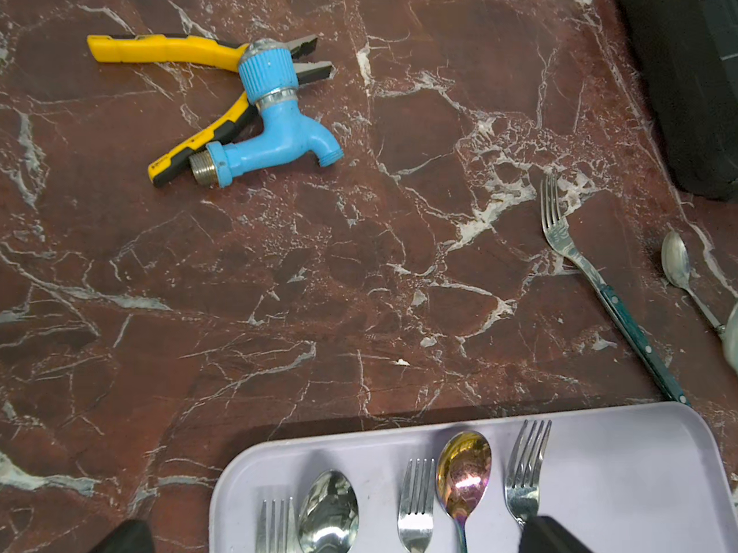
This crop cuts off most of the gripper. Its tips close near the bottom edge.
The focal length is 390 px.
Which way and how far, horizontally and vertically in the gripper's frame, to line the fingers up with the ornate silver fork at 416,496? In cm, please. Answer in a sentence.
In the gripper's own frame, pointing the fingers straight at the ornate silver fork at 416,496 calls for a shift of 5.2 cm to the right and 12.5 cm down.
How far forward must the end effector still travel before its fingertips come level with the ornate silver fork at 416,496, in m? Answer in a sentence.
To be level with the ornate silver fork at 416,496, the gripper must still advance 0.112 m.
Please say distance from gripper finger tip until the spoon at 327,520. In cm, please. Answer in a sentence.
The Euclidean distance from the gripper fingertips to the spoon at 327,520 is 13.9 cm.
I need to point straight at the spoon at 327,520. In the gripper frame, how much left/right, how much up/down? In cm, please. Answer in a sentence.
The alignment correction needed for the spoon at 327,520 in the gripper's frame is 0.5 cm to the left and 11.0 cm down.
